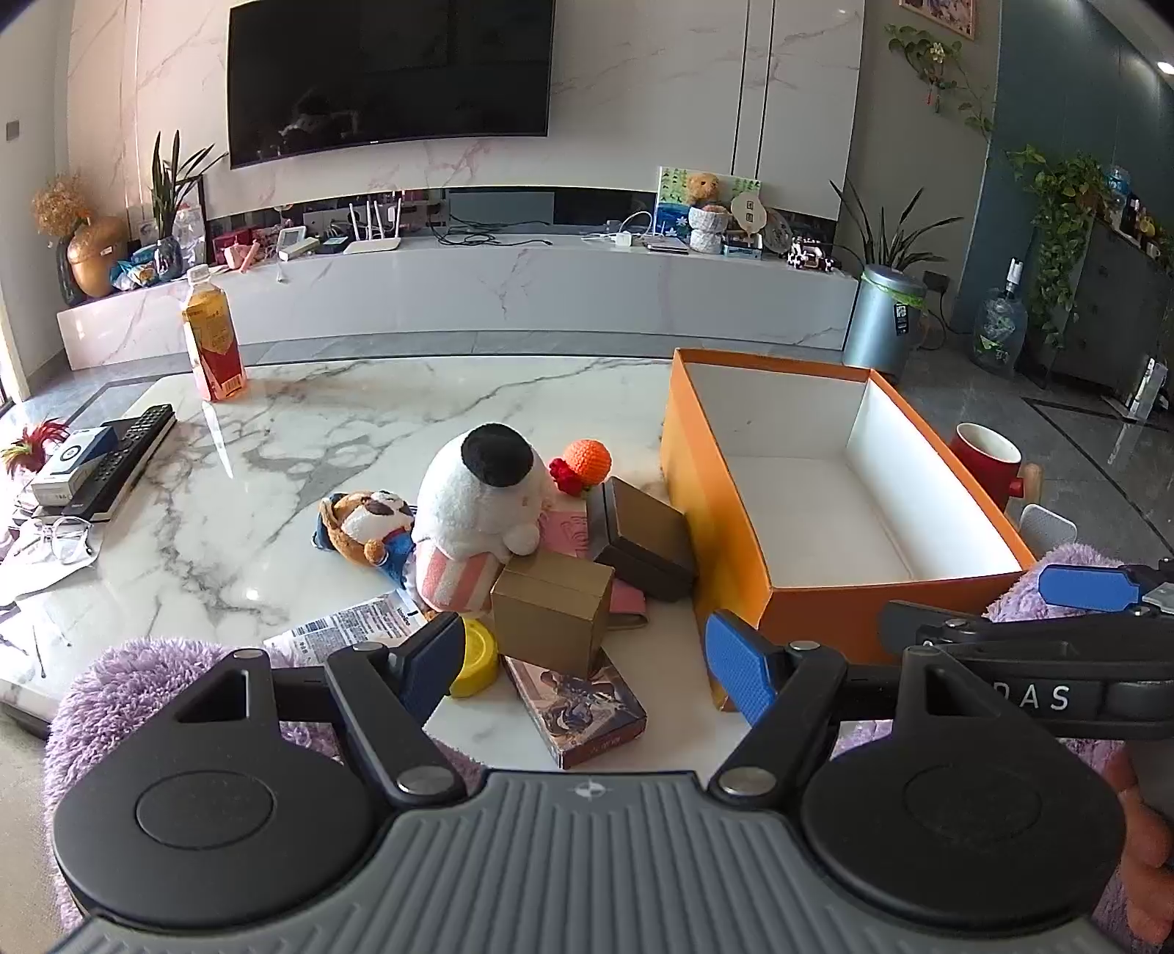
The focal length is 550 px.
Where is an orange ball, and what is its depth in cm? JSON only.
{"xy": [588, 459], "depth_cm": 44.4}
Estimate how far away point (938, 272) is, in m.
1.909
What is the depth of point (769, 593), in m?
0.239
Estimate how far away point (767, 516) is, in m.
0.456
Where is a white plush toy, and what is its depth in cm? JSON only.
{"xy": [486, 485], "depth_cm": 26.9}
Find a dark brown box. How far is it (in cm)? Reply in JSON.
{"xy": [637, 534], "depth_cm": 34.8}
